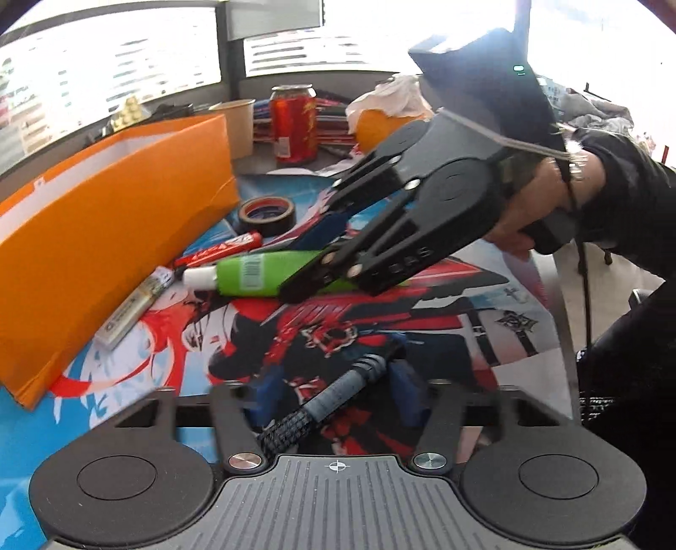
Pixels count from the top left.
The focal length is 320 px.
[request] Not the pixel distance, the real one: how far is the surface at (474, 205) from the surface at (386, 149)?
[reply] About 4.2 in
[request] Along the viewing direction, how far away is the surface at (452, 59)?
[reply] About 4.5 in
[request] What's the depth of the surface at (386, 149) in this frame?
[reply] About 8.1 in
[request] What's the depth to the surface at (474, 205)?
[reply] About 4.9 in
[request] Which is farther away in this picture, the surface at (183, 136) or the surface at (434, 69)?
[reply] The surface at (183, 136)
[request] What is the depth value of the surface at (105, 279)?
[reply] About 7.3 in
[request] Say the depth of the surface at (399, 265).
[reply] About 5.8 in
